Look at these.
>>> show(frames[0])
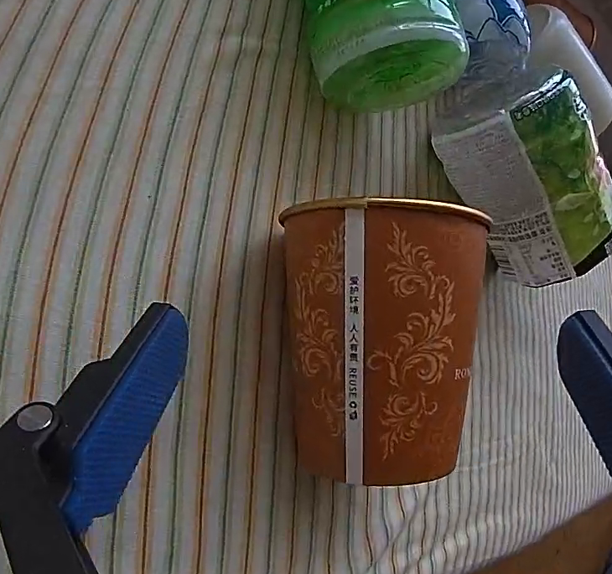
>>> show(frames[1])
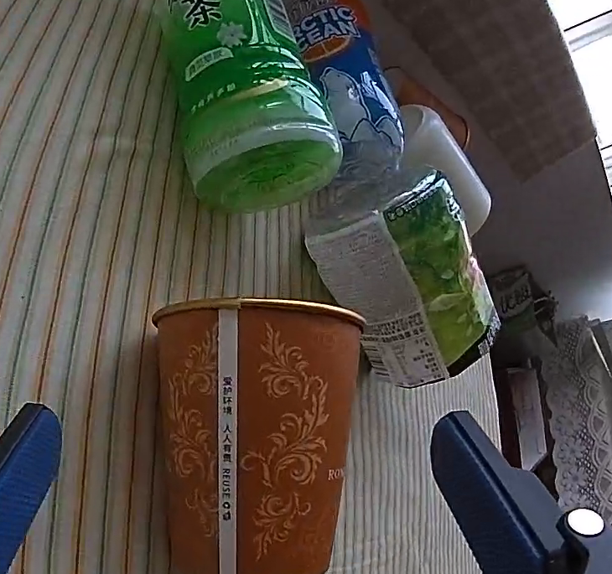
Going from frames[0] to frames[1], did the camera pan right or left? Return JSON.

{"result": "right"}

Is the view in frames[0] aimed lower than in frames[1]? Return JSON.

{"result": "yes"}

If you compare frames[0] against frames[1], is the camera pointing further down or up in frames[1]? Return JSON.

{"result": "up"}

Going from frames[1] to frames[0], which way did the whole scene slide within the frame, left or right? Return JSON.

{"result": "right"}

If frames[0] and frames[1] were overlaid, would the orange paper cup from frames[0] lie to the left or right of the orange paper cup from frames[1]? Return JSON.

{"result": "right"}

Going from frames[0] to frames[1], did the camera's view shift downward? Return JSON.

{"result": "no"}

